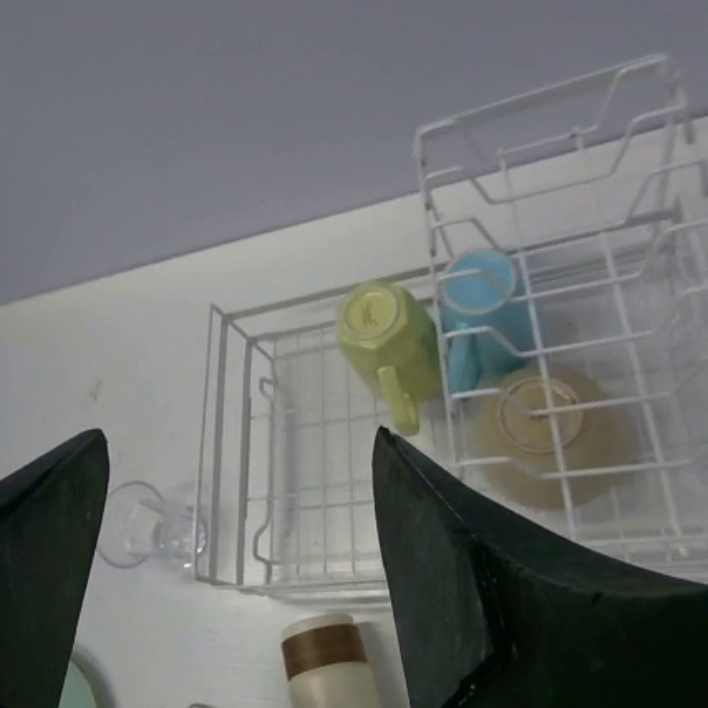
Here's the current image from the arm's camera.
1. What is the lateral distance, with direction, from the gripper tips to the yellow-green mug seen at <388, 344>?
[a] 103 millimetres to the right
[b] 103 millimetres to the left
[a] 103 millimetres to the right
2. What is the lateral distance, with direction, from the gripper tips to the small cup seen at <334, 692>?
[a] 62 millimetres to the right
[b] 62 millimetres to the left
[a] 62 millimetres to the right
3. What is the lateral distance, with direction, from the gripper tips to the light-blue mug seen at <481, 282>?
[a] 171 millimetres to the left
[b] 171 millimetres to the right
[b] 171 millimetres to the right
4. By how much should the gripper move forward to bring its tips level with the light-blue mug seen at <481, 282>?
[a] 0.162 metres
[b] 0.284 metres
[b] 0.284 metres
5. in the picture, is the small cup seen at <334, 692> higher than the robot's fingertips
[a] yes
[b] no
[b] no
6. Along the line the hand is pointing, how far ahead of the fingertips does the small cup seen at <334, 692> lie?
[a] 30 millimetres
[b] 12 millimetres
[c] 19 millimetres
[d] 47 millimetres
[d] 47 millimetres
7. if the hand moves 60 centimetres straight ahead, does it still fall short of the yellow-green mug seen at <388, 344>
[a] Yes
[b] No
[b] No
